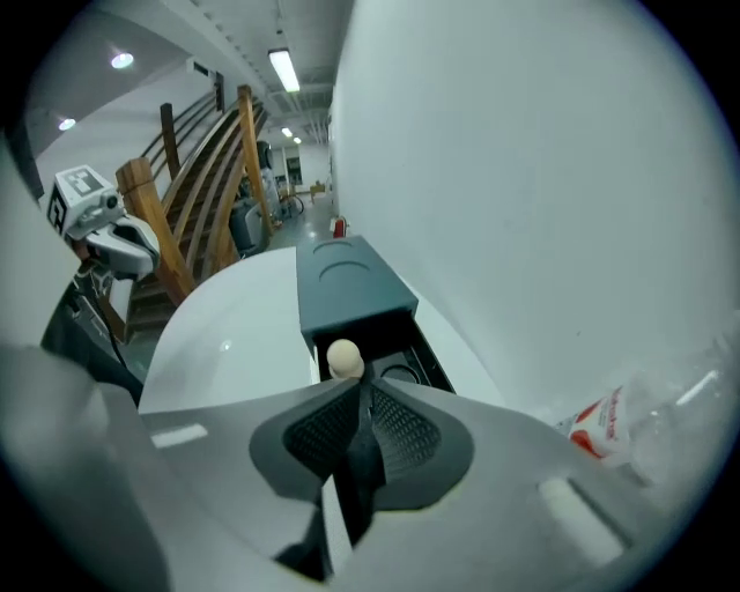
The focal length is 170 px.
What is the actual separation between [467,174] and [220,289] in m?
0.55

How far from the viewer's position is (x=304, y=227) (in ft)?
9.59

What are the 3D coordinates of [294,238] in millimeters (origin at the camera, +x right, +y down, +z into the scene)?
(-1111, -832, 2540)

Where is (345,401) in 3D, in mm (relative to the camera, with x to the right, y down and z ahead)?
(-11, 60, 85)

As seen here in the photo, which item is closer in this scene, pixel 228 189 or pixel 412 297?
pixel 412 297

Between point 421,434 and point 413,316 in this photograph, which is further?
point 413,316

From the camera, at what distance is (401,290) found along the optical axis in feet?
0.78

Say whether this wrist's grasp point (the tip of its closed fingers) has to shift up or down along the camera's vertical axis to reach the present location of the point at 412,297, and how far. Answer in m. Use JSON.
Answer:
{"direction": "up", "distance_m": 0.046}

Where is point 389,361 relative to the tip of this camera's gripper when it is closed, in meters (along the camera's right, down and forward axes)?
(0.038, 0.040, 0.117)

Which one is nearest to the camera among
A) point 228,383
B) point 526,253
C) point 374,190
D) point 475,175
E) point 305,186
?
point 526,253

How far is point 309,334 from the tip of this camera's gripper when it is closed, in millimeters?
101

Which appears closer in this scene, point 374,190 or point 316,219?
point 374,190

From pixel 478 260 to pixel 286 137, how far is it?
212.88 inches

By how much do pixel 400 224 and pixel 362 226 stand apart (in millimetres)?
592

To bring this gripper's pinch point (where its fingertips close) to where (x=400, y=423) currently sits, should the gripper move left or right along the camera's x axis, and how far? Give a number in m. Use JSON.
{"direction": "right", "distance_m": 0.024}

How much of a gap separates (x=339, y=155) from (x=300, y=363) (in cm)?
203.8

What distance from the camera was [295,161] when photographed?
3772mm

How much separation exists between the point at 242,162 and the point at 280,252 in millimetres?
2550

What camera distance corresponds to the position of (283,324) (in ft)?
0.93

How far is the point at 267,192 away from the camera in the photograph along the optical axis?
2.56m

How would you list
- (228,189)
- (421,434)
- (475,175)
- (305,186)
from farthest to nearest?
(305,186) > (228,189) > (475,175) > (421,434)

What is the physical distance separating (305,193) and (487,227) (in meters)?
5.17

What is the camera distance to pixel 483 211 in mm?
178

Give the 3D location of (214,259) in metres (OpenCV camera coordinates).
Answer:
(-1.457, -0.314, 1.355)

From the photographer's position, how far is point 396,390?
85 mm

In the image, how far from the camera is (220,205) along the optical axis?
4.705ft

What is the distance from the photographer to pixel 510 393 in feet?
0.52
